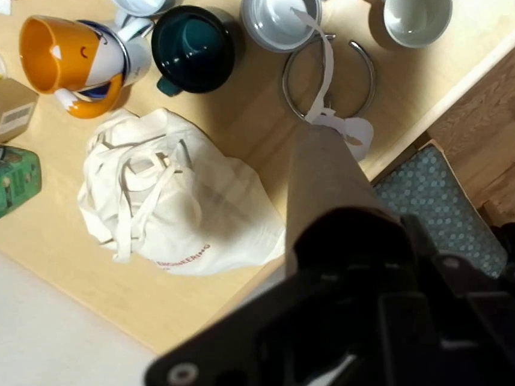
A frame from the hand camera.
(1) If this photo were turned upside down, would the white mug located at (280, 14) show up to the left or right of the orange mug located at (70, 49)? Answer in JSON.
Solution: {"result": "left"}
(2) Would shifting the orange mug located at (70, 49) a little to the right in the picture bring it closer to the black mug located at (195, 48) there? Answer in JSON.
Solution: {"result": "yes"}
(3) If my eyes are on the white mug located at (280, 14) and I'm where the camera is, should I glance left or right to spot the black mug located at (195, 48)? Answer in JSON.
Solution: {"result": "left"}
